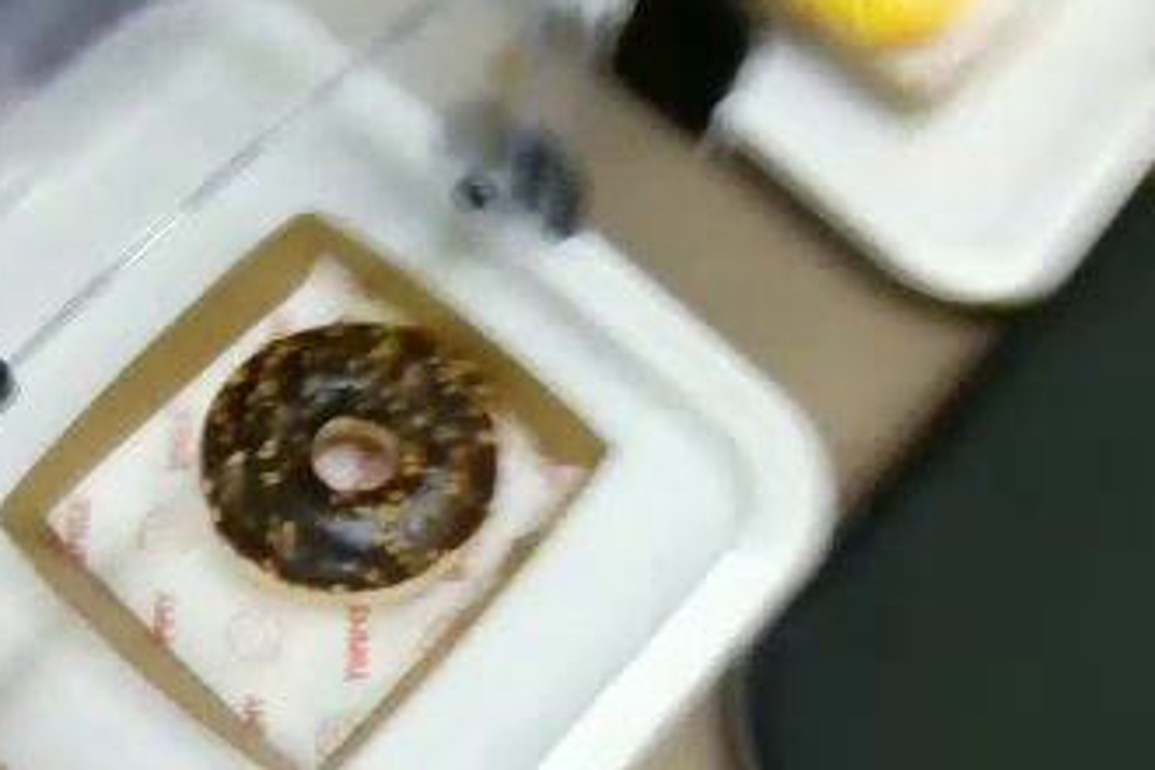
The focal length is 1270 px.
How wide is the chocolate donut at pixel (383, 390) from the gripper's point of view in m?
0.089 meters.
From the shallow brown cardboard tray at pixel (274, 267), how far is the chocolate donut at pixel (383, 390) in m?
0.061 meters.
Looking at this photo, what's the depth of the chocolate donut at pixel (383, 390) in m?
0.386 meters.
